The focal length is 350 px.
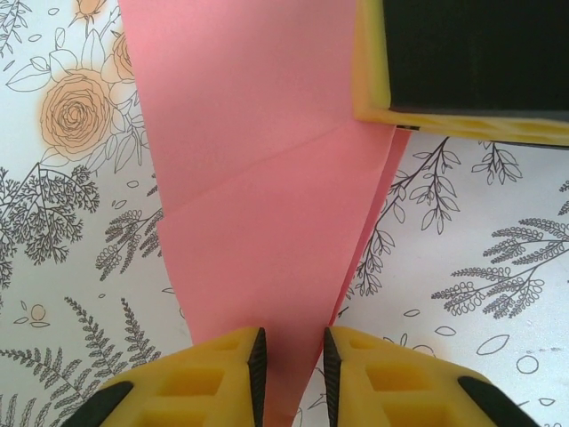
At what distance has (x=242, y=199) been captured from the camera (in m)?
0.13

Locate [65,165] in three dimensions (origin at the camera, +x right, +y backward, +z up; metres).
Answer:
(-0.101, -0.156, 0.022)

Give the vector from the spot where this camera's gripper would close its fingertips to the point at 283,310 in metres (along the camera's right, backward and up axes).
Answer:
(-0.003, -0.027, 0.001)

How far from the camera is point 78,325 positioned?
0.15 m

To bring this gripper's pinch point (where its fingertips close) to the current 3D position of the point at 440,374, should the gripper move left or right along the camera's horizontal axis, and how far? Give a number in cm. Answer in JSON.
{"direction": "right", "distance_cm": 2.7}

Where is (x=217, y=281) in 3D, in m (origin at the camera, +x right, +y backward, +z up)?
(-0.026, -0.129, -0.025)

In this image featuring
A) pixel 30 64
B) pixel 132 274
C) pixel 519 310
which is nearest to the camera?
pixel 519 310

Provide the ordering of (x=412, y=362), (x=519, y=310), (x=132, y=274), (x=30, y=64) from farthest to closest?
(x=30, y=64)
(x=132, y=274)
(x=519, y=310)
(x=412, y=362)

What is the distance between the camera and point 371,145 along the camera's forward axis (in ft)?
0.36

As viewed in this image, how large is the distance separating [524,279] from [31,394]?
0.660 feet

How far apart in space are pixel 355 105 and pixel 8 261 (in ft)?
0.56

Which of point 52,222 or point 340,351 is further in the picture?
point 52,222

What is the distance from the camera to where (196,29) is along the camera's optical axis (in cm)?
14.1

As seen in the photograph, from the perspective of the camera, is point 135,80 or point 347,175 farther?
point 135,80

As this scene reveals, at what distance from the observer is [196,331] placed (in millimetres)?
131

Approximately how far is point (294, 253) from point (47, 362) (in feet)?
0.40

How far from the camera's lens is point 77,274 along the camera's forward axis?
15.0cm

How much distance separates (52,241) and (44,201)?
19 millimetres

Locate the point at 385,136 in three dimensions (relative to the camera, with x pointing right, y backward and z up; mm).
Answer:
(31, -109, 24)

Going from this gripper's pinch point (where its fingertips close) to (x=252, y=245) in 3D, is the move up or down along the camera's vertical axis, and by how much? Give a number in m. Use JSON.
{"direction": "up", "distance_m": 0.023}

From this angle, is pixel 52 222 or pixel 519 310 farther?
pixel 52 222

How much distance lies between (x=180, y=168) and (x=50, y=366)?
0.10m

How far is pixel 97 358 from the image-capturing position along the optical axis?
0.14 meters

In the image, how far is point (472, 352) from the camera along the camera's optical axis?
4.50 inches

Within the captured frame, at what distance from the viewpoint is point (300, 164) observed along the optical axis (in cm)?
12.0

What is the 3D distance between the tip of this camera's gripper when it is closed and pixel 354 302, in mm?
37

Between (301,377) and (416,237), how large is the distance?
62 millimetres
